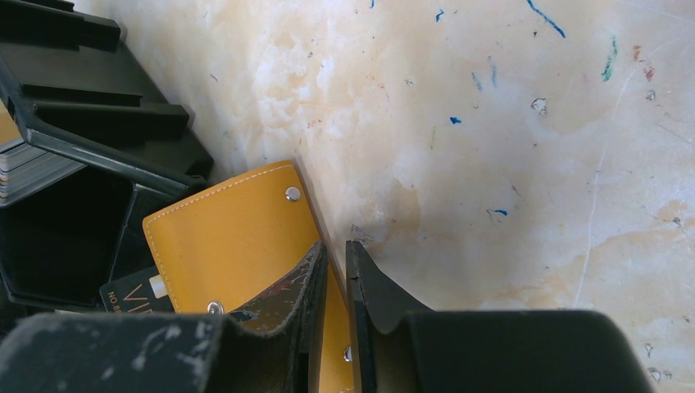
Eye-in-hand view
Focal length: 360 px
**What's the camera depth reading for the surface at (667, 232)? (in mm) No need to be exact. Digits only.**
94

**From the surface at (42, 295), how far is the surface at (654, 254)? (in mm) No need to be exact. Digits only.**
275

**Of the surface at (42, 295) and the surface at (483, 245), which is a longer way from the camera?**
surface at (42, 295)

